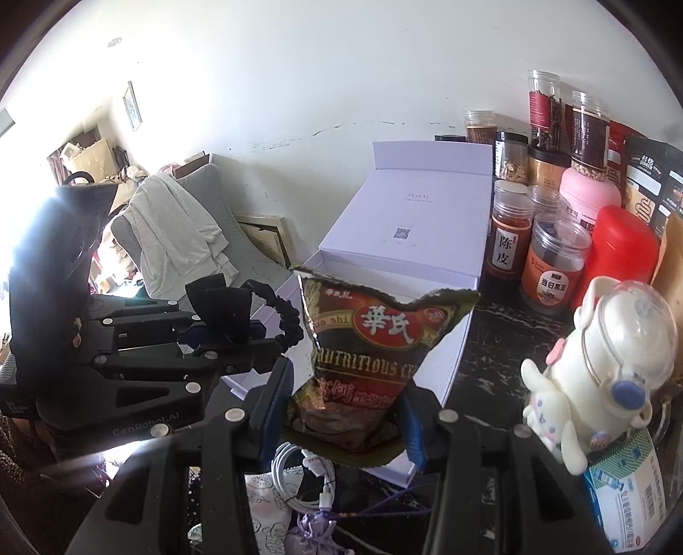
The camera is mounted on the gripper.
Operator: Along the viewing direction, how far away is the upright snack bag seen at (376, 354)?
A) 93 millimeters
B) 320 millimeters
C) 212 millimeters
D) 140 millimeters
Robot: A
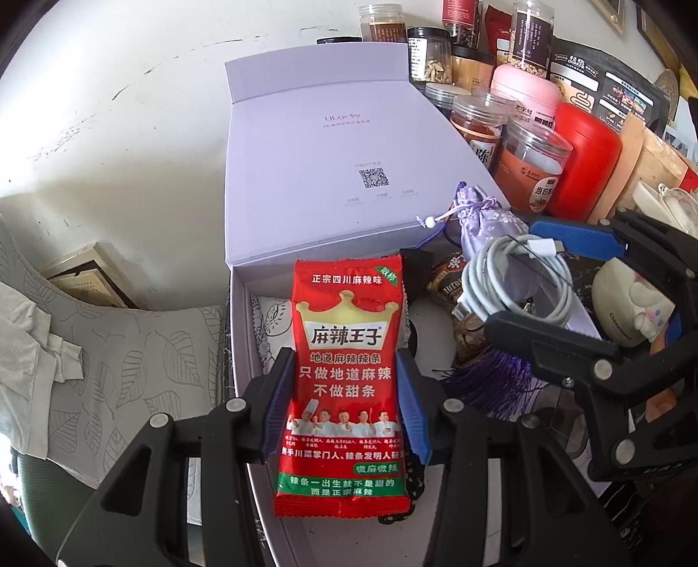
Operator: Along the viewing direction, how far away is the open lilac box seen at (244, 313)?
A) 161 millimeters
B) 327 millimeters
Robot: A
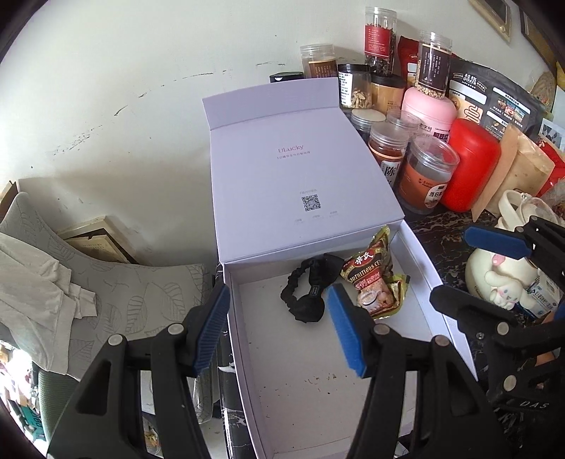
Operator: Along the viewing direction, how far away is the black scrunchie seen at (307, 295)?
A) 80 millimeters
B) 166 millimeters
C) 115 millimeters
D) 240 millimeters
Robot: D
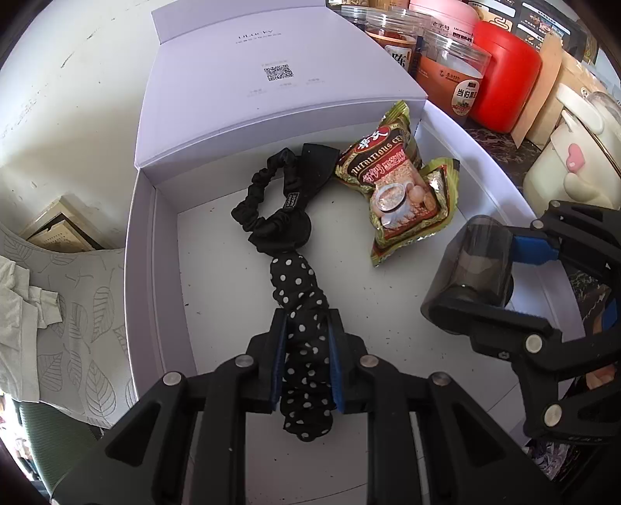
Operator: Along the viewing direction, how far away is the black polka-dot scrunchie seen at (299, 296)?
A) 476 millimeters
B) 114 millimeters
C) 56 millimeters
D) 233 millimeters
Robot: B
